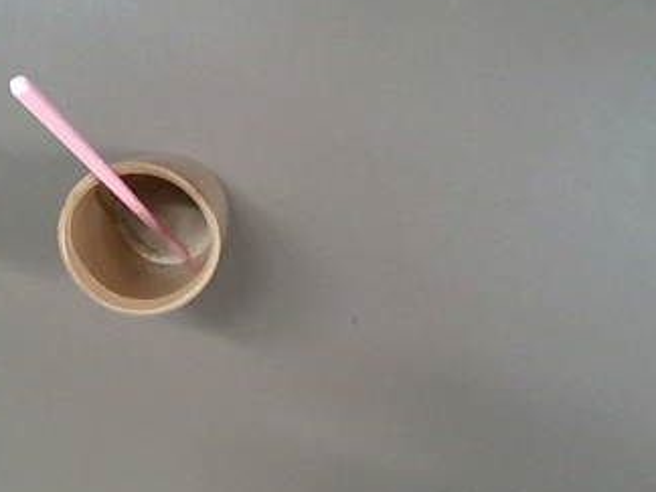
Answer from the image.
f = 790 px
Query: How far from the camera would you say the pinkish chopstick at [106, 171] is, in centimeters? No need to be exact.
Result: about 38 centimeters
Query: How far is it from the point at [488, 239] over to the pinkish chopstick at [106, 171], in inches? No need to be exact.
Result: about 11 inches
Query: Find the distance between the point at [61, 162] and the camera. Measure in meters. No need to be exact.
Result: about 0.50 meters
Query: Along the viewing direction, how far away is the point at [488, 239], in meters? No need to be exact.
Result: about 0.53 meters
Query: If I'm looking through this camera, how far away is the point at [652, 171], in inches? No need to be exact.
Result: about 21 inches
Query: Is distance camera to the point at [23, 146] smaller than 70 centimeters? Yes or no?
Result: yes
